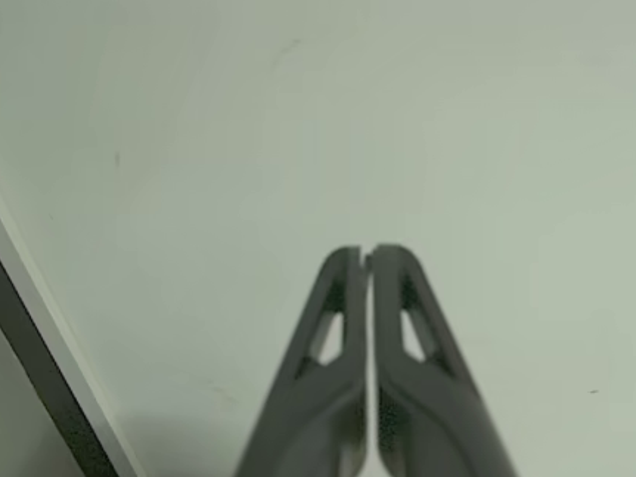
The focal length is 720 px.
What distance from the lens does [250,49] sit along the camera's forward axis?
0.58 m

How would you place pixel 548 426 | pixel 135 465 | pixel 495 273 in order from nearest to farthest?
pixel 495 273, pixel 548 426, pixel 135 465

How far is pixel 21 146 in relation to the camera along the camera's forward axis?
660mm

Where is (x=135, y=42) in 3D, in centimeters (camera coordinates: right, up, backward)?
(-14.9, 16.1, -59.0)

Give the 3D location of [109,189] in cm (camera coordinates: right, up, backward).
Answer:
(-19.2, 4.6, -67.4)

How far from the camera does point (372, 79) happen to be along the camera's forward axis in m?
0.58

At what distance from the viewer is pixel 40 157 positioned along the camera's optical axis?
0.66m

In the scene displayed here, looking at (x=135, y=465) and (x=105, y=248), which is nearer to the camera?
(x=105, y=248)

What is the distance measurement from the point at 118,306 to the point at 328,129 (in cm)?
30.4

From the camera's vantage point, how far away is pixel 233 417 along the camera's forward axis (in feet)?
2.70

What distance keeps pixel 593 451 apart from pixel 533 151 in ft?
1.25

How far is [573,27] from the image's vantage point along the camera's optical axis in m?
0.54

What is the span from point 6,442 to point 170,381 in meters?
0.18

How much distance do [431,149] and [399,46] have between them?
0.10m

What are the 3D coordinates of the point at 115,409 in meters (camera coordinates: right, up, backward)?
(-0.231, -0.196, -0.844)

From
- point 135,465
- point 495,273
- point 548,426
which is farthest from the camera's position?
point 135,465

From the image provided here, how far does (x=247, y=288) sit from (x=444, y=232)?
0.20m

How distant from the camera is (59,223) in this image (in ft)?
2.31

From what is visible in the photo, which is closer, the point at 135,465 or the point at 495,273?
the point at 495,273

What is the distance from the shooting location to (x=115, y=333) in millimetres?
776

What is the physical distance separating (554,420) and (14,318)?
0.58 metres

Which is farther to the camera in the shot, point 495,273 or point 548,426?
point 548,426

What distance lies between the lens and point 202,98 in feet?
2.00
